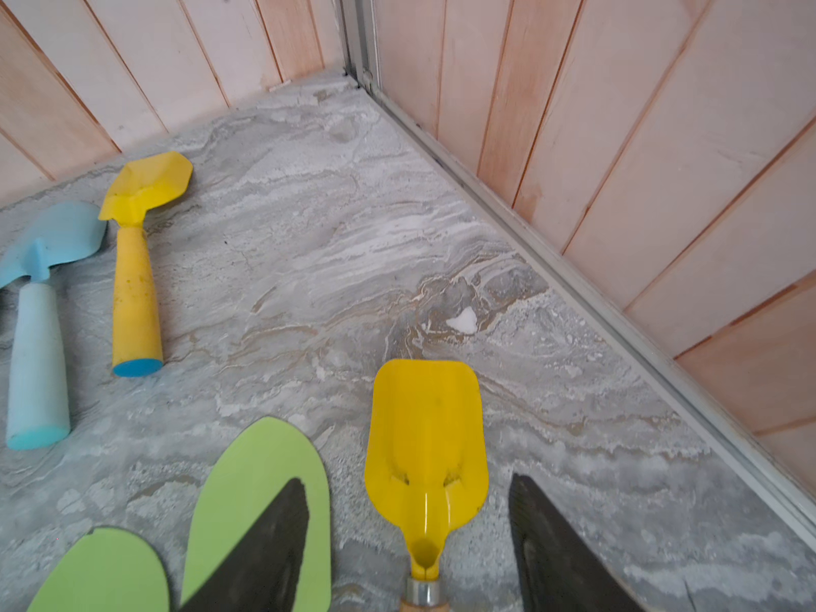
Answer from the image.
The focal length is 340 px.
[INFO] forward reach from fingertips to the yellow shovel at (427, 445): 6.8 cm.
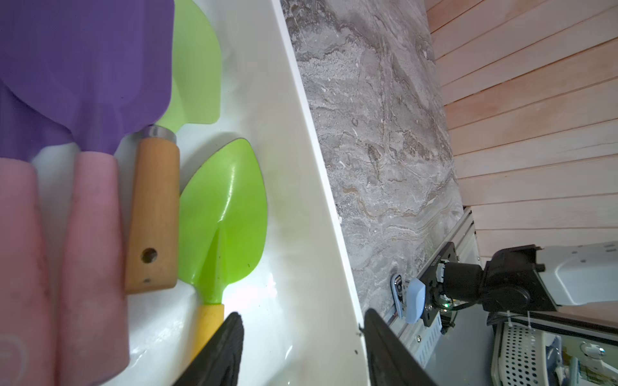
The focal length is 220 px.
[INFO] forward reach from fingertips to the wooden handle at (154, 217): 3.4 cm.
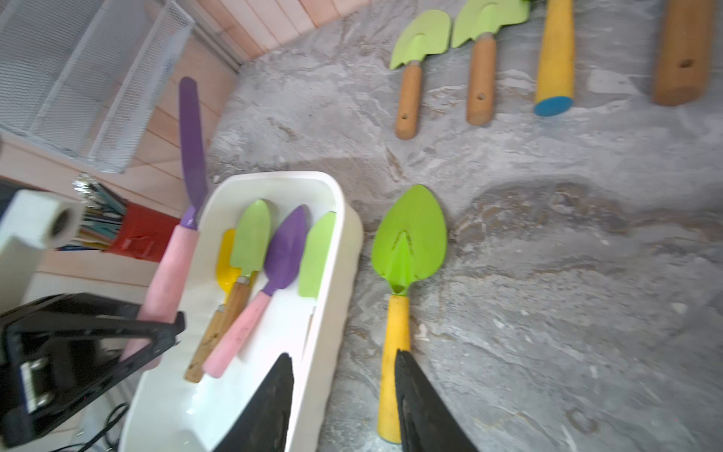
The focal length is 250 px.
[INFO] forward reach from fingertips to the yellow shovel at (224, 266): 23.2 cm.
